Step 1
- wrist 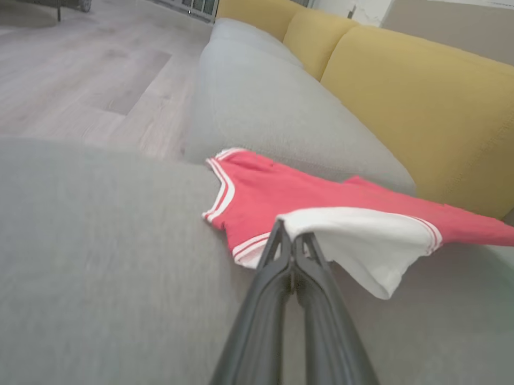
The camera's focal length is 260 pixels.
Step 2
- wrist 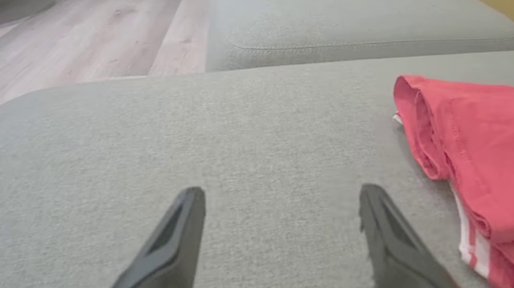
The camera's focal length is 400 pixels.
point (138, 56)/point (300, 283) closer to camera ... point (300, 283)
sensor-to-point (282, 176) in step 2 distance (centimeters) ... 27.2
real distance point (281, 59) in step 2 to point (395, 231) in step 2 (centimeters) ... 55.1
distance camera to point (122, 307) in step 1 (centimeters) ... 17.0
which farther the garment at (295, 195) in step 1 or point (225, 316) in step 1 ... garment at (295, 195) in step 1
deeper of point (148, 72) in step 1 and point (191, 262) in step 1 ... point (148, 72) in step 1
